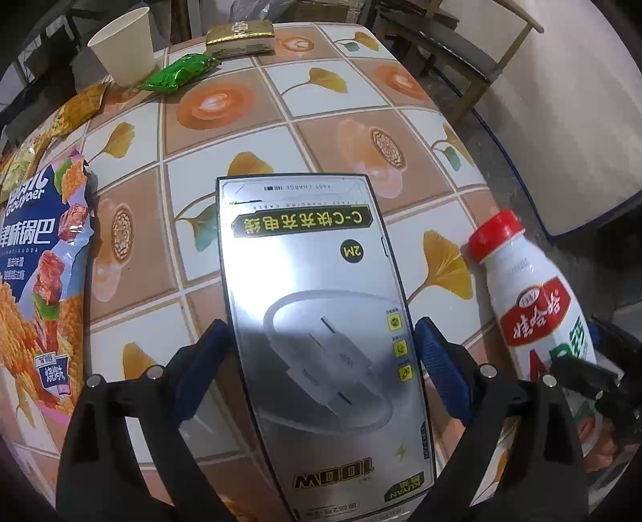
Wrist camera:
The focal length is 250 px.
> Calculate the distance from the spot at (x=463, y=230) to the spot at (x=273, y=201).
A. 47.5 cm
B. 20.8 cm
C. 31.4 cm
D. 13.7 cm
D
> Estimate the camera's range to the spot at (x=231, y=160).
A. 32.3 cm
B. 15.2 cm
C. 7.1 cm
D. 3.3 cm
B
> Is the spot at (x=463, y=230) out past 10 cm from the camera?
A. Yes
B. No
A
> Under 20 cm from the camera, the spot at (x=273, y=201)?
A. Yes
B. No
A
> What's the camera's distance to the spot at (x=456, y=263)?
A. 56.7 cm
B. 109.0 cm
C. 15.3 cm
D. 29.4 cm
C
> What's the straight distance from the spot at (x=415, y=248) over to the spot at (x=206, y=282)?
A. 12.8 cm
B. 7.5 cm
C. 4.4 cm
A
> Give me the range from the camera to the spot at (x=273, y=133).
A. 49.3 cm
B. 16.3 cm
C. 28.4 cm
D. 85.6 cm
B
